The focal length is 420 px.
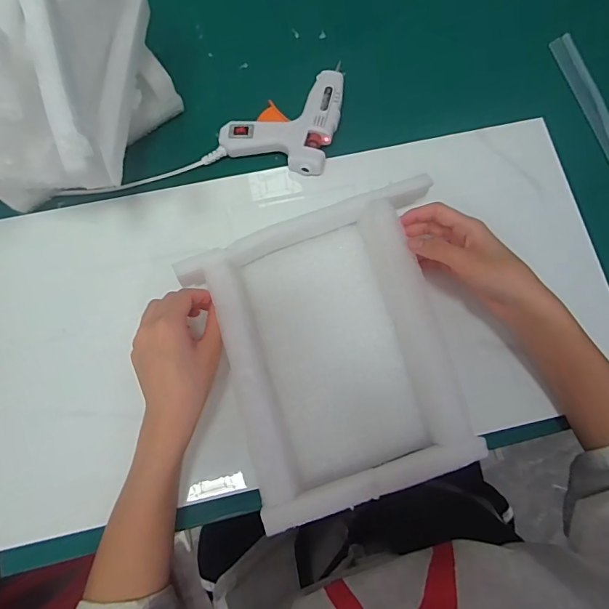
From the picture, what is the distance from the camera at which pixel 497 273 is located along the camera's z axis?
0.333 m

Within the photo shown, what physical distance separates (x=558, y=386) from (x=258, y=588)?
385mm

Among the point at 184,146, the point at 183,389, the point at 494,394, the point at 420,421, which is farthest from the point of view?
the point at 184,146

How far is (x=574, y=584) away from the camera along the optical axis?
0.258 metres

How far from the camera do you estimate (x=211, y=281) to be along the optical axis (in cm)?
34.7

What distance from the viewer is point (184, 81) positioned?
0.461m

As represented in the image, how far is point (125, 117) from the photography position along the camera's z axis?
0.338m

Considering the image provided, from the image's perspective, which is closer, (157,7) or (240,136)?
(240,136)

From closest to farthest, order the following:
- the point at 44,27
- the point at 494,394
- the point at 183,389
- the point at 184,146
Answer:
the point at 44,27, the point at 183,389, the point at 494,394, the point at 184,146

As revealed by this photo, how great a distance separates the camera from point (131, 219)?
414 millimetres

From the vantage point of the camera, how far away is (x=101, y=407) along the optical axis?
0.392 meters

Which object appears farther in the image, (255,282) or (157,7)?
(157,7)

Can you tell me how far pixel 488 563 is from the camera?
0.293m

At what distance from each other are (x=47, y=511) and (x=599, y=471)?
0.477 m

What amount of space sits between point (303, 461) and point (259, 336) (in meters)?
0.109

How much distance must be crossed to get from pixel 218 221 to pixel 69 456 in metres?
0.258

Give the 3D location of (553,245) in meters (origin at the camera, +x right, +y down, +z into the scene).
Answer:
(0.255, -0.060, 0.432)

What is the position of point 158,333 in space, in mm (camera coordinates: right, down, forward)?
(-111, 22, 319)

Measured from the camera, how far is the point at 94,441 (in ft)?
1.267

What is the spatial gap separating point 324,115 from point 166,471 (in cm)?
35.7

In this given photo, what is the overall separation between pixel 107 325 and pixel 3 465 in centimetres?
14.5

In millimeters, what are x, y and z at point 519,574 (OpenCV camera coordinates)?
(142, 178, 278)

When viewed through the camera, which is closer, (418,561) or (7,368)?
(418,561)
